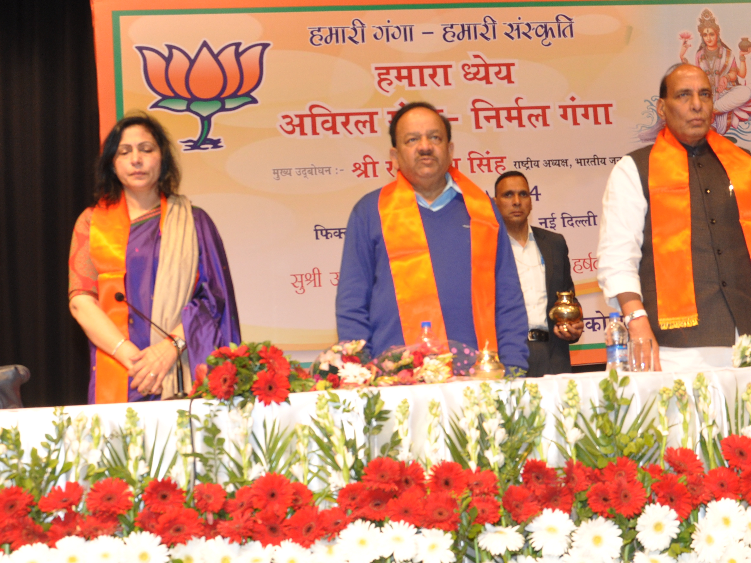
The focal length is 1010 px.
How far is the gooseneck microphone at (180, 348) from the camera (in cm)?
277.0
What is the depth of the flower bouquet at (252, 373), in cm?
211.3
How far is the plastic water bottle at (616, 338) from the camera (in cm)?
251.8
